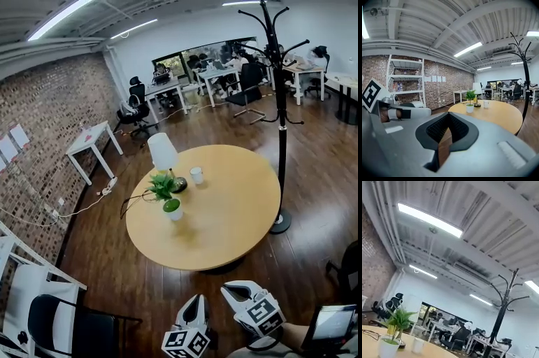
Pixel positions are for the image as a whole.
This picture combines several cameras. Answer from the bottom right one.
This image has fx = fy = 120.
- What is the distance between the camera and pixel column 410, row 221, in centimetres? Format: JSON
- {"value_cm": 290.5}
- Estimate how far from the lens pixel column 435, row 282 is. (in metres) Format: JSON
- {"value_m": 5.281}
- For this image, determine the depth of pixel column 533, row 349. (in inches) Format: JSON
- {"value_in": 107.1}
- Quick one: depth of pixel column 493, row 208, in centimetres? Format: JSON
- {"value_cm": 201.5}
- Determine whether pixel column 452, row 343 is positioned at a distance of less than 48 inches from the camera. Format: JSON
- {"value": false}
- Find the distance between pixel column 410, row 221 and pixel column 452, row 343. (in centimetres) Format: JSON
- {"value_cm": 318.4}
